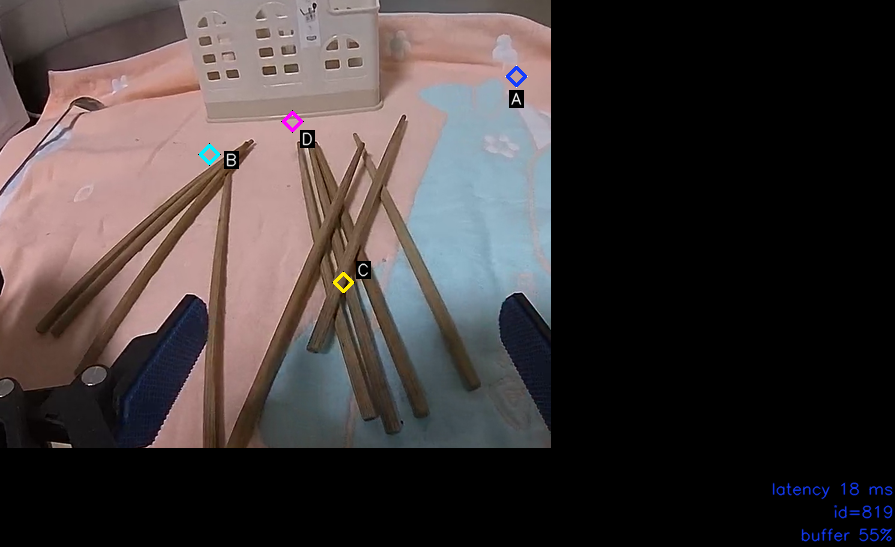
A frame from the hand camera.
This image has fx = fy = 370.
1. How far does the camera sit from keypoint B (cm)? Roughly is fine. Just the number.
34
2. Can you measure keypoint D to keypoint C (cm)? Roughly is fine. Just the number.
21
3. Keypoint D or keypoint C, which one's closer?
keypoint C
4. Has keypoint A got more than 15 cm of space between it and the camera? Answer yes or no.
Yes.
